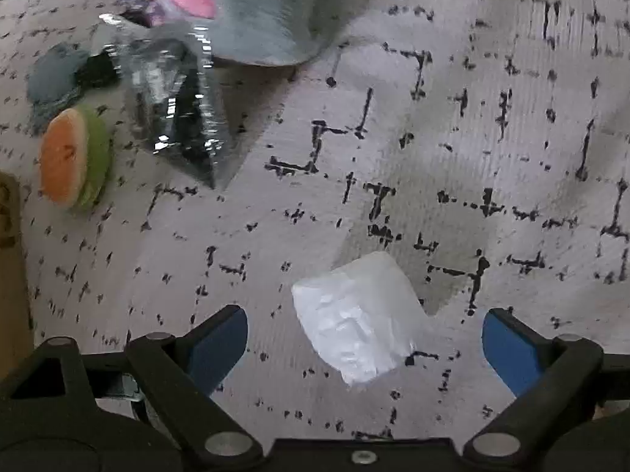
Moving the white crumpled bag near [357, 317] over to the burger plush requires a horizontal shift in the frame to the left.
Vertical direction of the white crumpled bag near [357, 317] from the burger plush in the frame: down
